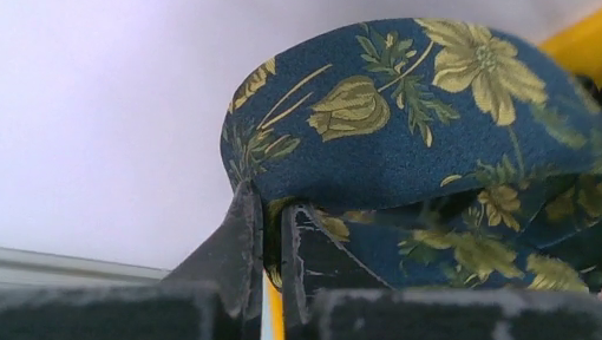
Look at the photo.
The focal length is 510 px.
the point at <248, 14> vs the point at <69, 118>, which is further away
the point at <69, 118>

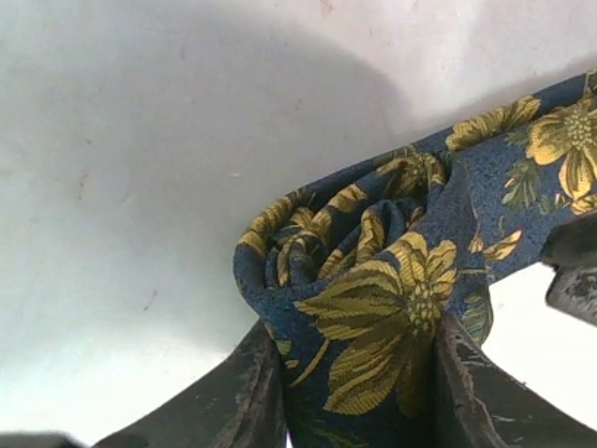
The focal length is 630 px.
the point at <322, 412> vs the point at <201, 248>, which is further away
the point at <201, 248>

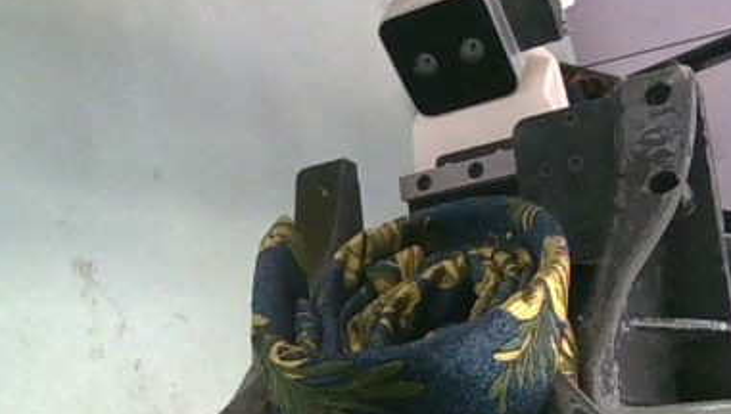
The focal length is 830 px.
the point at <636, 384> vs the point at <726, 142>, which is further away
the point at <726, 142>

